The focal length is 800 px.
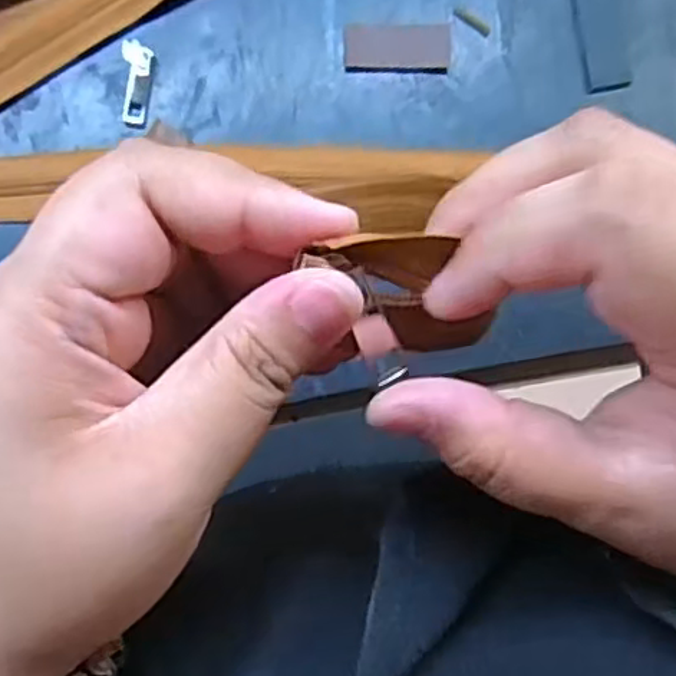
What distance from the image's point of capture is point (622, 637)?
7.60 inches

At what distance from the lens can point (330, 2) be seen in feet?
1.34

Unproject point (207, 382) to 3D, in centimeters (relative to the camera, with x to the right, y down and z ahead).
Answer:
(-2.7, 1.0, 16.5)

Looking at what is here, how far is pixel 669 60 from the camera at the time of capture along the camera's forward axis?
0.41 meters

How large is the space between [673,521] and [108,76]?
332 millimetres

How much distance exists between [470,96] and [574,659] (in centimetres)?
28.9

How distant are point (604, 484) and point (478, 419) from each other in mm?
31

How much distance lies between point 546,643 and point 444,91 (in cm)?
28.6

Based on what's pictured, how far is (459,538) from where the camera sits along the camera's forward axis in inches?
8.49

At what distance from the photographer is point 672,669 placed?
18.7 cm

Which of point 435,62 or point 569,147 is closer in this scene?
point 569,147

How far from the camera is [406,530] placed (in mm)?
202

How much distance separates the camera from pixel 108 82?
40.2 centimetres

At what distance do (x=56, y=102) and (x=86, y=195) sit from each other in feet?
0.88

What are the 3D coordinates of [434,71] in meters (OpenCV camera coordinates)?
(0.045, -0.123, 0.410)

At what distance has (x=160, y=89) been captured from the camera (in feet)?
1.31

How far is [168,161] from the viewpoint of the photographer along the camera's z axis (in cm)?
16.5

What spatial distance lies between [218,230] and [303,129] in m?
0.25

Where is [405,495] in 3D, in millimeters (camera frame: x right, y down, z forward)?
(18, 42, 206)
